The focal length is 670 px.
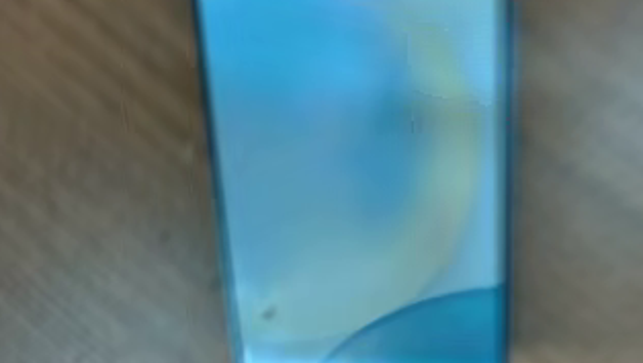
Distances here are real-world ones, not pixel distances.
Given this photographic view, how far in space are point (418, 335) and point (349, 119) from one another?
0.196 ft

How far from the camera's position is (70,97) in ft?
0.607

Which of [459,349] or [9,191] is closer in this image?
[459,349]

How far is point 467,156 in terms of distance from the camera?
0.162 metres

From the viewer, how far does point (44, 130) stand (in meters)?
0.188

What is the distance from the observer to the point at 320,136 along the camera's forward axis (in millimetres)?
167

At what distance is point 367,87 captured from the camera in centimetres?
16.2

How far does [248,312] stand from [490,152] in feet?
0.252

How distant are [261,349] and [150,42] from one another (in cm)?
8.6

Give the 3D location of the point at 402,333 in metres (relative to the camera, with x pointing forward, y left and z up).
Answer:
(0.175, -0.022, -0.041)

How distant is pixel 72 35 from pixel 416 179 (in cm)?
9.6

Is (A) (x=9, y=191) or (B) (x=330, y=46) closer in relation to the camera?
(B) (x=330, y=46)

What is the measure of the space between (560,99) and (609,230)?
0.038 m

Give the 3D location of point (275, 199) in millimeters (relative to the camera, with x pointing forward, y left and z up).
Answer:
(172, 11, -5)

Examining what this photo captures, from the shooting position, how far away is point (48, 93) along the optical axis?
18.6 cm

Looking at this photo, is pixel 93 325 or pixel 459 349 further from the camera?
pixel 93 325

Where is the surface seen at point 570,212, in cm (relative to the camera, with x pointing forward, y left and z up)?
(17.1, -6.6, -0.8)

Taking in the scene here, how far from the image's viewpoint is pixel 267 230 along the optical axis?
0.572 ft

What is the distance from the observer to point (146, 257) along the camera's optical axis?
0.633 feet

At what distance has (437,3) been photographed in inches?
6.12

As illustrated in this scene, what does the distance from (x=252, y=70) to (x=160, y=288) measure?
0.231 ft
